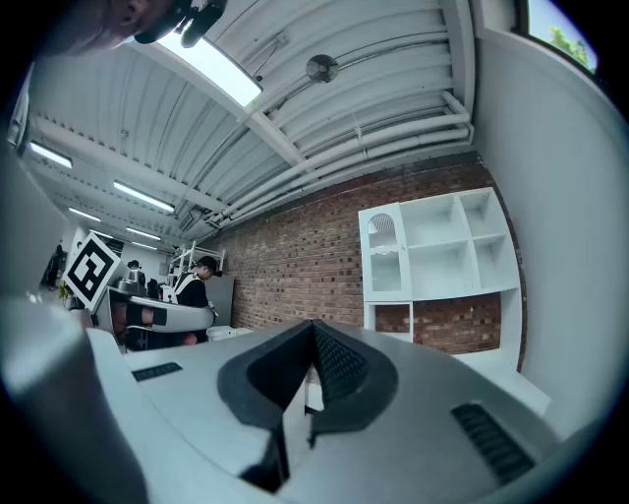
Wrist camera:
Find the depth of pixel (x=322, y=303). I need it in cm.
133.5 centimeters
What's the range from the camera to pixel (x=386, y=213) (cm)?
92.0 centimeters
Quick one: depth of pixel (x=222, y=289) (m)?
1.939 meters
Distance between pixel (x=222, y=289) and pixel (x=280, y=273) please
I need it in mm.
1042 millimeters
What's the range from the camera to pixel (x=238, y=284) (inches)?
84.5 inches
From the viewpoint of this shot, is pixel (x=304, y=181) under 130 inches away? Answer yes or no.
yes
